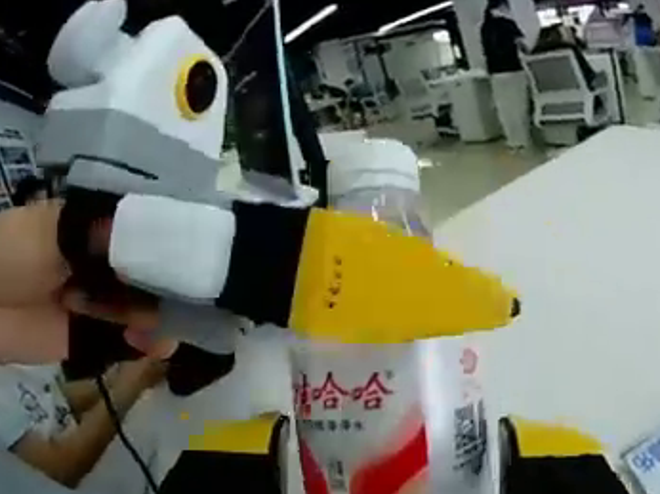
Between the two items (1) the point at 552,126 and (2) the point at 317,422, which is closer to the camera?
(2) the point at 317,422

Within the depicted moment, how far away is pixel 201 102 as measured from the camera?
152 millimetres

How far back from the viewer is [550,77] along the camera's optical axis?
7.785ft

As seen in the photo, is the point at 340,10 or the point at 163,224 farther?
the point at 340,10

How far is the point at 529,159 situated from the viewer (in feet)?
9.86

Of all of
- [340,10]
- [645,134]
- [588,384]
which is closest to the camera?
[588,384]

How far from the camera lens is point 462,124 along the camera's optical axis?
13.398ft

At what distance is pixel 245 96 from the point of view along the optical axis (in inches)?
23.67

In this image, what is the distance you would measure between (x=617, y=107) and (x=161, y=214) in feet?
11.86

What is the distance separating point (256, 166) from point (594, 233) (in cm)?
51.1

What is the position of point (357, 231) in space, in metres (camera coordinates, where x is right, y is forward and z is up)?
(0.005, 0.079, 0.003)

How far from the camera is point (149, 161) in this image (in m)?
0.13

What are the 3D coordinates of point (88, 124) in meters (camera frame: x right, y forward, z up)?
(-0.083, 0.113, 0.040)

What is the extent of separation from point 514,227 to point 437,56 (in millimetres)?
5288

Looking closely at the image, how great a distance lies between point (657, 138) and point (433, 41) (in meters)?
5.05

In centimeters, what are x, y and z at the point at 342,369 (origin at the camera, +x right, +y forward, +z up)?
(0.3, 9.7, -3.0)

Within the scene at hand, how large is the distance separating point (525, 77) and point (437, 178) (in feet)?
3.89

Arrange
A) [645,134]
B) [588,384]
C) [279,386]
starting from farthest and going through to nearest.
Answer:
[645,134] → [279,386] → [588,384]

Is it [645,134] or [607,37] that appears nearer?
[645,134]

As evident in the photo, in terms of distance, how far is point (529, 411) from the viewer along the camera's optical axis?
0.27 metres

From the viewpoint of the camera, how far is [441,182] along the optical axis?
3.20 metres

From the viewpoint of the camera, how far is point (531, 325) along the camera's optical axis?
1.182 feet

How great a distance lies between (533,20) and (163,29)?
585.7cm
